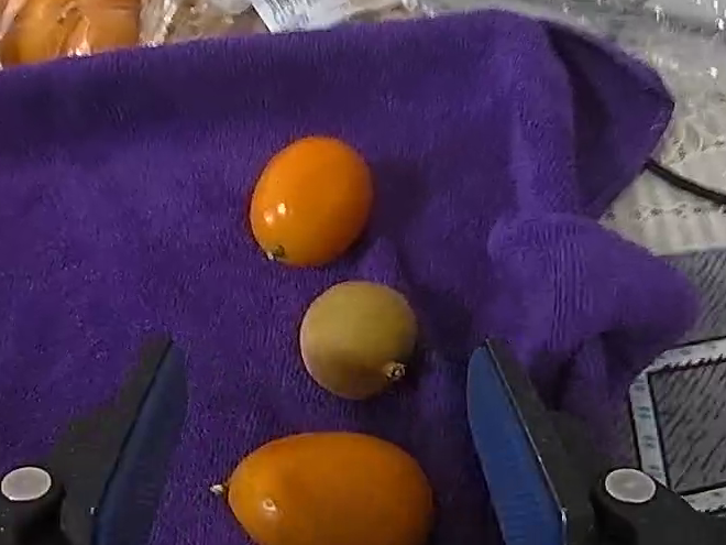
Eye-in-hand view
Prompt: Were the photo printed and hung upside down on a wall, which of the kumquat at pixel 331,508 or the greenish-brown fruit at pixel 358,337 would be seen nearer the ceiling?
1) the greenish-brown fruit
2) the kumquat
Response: 2

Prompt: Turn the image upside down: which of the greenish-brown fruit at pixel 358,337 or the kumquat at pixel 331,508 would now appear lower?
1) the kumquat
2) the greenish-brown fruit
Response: 2

